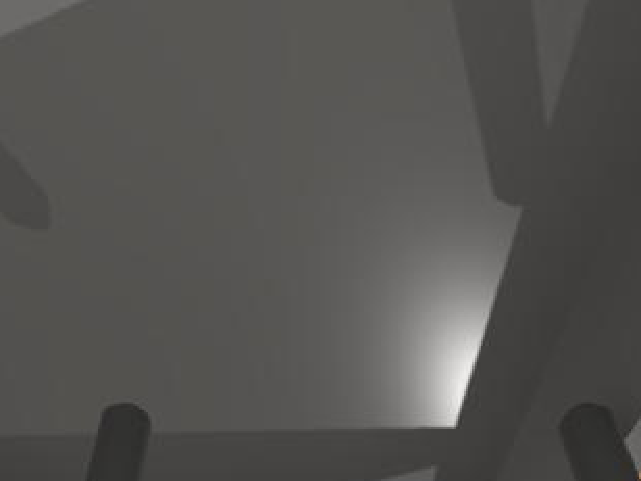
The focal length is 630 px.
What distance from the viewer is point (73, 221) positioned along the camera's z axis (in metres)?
0.098

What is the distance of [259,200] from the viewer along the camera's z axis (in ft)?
0.322

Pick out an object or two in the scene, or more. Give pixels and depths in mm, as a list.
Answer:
- tray [232, 182]: 96 mm

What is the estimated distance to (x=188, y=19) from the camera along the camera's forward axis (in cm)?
8.1

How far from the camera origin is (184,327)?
4.50 inches

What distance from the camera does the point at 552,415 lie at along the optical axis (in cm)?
12.4

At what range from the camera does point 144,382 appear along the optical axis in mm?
123

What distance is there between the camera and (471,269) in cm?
11.0

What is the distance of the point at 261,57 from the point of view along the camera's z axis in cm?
8.5
